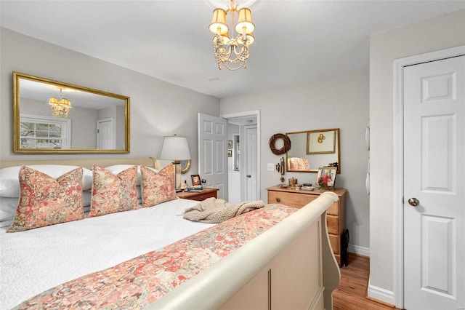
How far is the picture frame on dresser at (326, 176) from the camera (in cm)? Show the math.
Endpoints: (316, 176), (336, 176)
Actual size ≈ 26.0 cm
Size in the image = 336 − 316 = 20 px
Focal length ≈ 230 px
Depth = focal length × actual size / size in the image = 230 × 26.0 / 20 = 299.0 cm
